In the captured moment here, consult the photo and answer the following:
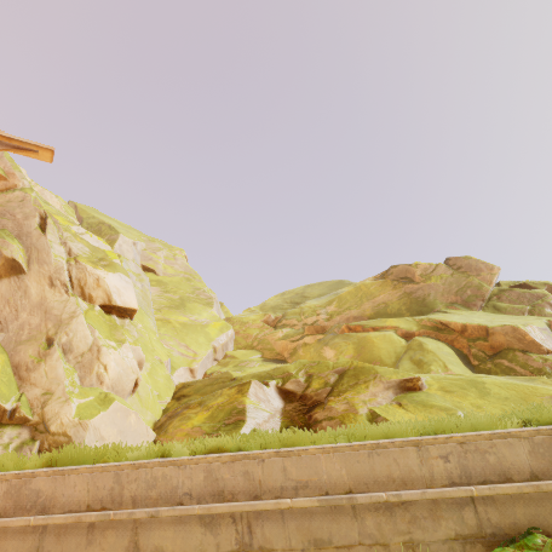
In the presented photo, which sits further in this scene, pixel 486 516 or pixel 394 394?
pixel 394 394

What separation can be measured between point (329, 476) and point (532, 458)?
224 cm

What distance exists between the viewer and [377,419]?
800cm

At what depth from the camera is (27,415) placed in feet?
24.6

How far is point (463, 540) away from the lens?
4.30m

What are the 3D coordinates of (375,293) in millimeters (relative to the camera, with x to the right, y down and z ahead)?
(4342, 796, 17567)

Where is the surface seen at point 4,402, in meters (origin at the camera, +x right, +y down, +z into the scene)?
(-5.45, 2.54, 7.32)

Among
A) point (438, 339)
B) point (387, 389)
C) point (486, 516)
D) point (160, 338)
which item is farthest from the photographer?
point (160, 338)

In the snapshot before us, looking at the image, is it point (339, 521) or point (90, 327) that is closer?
point (339, 521)

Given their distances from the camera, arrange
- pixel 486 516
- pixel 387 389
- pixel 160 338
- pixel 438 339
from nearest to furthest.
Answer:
pixel 486 516 → pixel 387 389 → pixel 438 339 → pixel 160 338

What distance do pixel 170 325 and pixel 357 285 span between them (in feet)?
28.9

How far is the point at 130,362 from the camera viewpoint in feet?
31.1

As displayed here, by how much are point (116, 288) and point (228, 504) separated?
24.9ft

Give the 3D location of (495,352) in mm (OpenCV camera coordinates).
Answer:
(6564, 2333, 12277)

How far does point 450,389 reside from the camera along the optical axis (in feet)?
29.0

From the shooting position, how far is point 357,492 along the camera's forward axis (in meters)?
4.56

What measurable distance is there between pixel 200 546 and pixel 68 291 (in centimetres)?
718

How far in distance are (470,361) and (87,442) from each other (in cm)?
1077

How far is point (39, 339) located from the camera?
337 inches

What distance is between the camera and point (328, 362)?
31.6 feet

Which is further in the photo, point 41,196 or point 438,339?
point 41,196

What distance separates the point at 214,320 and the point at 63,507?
11.8 metres

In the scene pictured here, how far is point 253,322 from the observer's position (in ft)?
59.7
